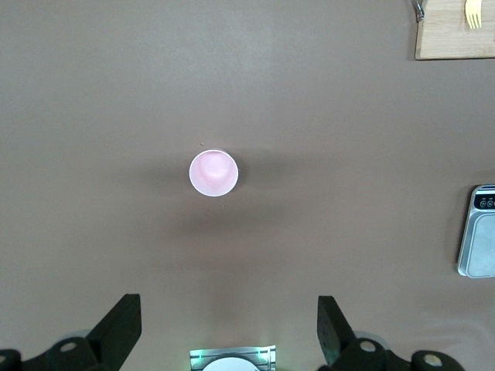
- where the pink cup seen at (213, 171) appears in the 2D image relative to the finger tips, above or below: above
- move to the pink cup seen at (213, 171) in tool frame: 5.5cm to the left, 5.9cm up, 38.0cm forward
